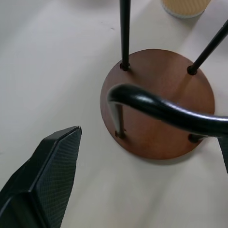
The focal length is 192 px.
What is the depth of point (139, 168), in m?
0.169
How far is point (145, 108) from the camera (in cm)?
6.6
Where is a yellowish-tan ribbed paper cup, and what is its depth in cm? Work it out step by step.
Location: (187, 6)
Edge pixels: (163, 7), (206, 7)
Apparent size = 206 - 163 = 43 px
Actual size ≈ 4.7 cm
Distance = focal length × actual size / apparent size = 192 × 4.7 / 43 = 21.0 cm
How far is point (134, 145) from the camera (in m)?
0.168
